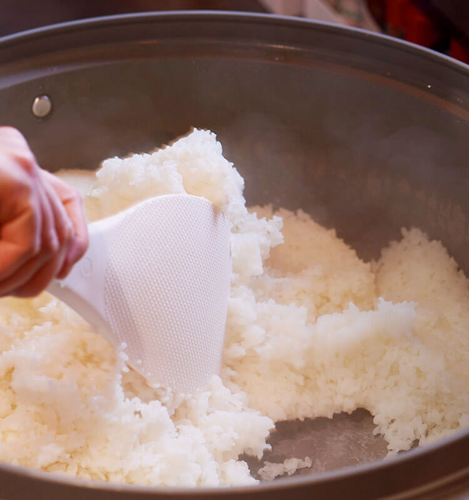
For this image, is the camera closer to the clump of rice at (283,467) or not, when compared with the surface at (267,137)?
yes

Checking: how far is the white rice paddle from my camera right now in cm?
42.2 cm

For the surface at (132,44) and the surface at (181,333), which is farther from the camera?
the surface at (132,44)

